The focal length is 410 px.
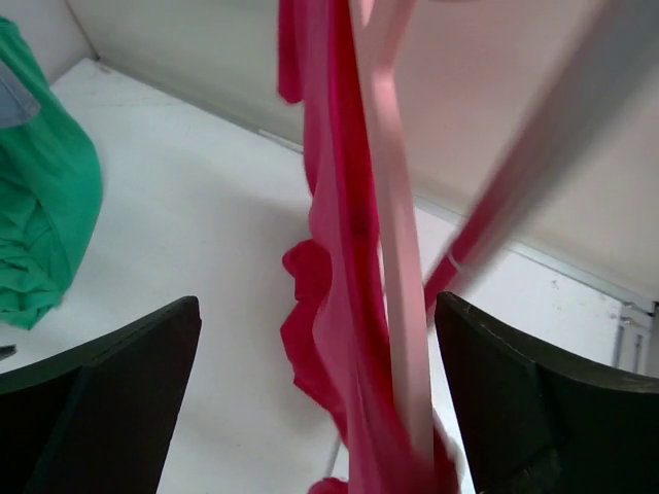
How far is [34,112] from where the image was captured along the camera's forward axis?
18.59 inches

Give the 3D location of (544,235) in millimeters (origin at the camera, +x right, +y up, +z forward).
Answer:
(359, 25, 683)

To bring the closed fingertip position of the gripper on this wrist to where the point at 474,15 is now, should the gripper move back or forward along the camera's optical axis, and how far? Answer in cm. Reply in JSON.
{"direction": "forward", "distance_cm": 28.7}

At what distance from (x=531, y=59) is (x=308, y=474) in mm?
563

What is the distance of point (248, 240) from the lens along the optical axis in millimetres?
657

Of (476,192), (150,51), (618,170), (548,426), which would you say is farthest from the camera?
(150,51)

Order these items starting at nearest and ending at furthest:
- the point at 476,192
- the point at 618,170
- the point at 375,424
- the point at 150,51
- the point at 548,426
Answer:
the point at 548,426
the point at 375,424
the point at 618,170
the point at 476,192
the point at 150,51

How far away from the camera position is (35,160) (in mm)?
611

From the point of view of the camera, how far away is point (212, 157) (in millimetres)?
724

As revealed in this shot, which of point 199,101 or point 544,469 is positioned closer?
point 544,469

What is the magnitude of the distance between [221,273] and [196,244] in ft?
0.218

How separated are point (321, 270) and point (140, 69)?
0.557 meters

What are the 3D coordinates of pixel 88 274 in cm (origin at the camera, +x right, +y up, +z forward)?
(-36.8, -3.7, 61.0)

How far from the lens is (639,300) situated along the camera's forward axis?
68.2 centimetres

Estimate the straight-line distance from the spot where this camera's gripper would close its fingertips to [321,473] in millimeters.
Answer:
455

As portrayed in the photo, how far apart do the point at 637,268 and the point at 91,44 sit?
1.070m

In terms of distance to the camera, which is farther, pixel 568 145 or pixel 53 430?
pixel 568 145

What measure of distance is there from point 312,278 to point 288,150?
26.8 centimetres

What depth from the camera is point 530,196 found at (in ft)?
0.367

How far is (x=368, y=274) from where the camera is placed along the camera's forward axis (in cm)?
13.5

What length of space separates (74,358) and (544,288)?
0.709 meters

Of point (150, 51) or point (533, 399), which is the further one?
point (150, 51)

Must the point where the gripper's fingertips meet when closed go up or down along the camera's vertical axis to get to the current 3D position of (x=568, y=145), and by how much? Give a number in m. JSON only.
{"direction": "up", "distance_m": 0.044}

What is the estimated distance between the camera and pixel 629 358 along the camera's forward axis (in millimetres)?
636

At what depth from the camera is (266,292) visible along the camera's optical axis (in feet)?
2.035

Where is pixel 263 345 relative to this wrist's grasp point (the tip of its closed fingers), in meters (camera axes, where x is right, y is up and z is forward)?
(-0.093, -0.118, 0.436)

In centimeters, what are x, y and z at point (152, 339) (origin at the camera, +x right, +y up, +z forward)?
(-4.9, -2.4, 11.0)
